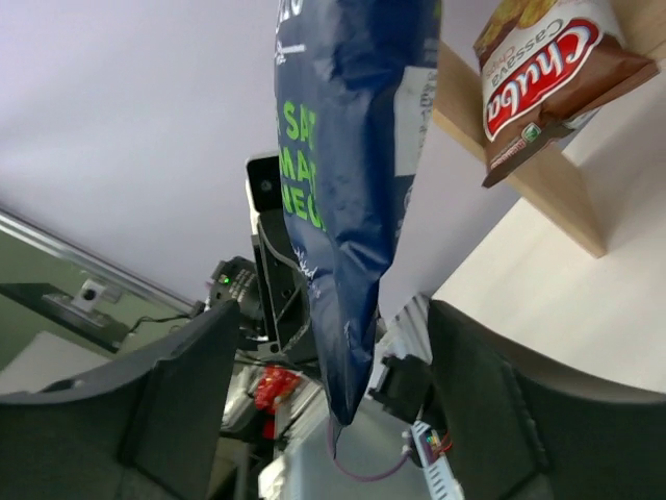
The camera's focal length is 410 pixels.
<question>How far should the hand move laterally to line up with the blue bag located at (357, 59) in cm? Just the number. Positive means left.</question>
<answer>-0.6</answer>
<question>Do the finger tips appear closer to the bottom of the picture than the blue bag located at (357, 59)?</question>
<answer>yes</answer>
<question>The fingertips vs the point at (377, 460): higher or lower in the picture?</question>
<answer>higher</answer>
